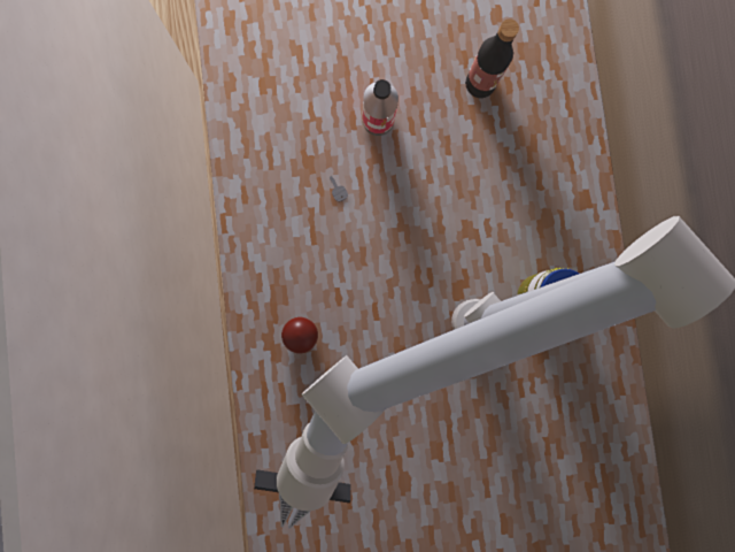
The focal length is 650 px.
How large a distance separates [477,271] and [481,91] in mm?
341

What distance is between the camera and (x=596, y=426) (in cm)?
120.8

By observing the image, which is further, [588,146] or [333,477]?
[588,146]

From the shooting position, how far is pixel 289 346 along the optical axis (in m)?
1.151

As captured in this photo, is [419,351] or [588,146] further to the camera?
[588,146]

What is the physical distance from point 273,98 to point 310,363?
20.21 inches

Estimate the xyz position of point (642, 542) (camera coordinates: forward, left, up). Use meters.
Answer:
(1.192, -0.508, -0.491)

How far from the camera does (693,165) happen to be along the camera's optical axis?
1110mm

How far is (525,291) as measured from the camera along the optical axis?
116.3 cm

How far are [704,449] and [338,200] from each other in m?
0.814

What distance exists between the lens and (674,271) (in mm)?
506

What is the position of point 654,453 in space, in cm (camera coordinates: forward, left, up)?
(120.7, -53.6, -33.2)

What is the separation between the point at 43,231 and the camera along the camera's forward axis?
0.883 meters

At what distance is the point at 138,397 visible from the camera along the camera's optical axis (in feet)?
3.909

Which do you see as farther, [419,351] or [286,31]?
[286,31]

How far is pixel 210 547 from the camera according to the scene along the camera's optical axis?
159.2 centimetres

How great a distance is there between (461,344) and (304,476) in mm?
267

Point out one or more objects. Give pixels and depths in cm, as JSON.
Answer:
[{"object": "ball", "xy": [300, 335], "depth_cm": 114.1}, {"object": "bottle", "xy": [379, 107], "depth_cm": 111.4}]
